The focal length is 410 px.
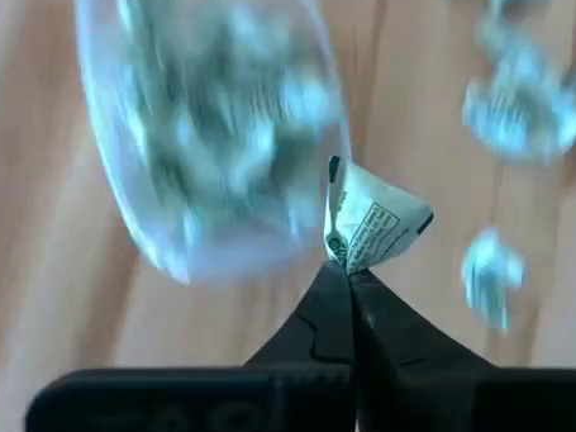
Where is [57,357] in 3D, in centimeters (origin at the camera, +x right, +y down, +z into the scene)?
(-10.0, 6.2, 18.4)

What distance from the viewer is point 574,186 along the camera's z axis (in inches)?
8.99

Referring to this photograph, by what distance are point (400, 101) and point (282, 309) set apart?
0.420 feet

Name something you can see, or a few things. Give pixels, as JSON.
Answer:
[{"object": "packet", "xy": [342, 255]}]

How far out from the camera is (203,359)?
19.1cm

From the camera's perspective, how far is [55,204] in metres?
0.193

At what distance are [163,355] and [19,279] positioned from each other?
0.071 metres

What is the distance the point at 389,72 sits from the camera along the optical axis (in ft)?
0.735

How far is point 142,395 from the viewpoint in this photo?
0.118ft

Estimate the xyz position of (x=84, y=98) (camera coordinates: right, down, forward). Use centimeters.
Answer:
(-9.7, -5.7, 20.1)

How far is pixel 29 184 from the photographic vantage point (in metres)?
0.193

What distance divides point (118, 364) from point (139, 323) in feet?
0.063

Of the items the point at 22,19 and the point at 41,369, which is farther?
the point at 22,19

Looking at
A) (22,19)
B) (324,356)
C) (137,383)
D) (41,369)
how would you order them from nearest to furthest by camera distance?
(137,383), (324,356), (41,369), (22,19)

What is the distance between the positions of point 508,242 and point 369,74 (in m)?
0.120

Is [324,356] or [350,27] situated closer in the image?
[324,356]

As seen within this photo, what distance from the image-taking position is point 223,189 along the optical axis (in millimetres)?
185

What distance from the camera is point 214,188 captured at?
18.5 centimetres
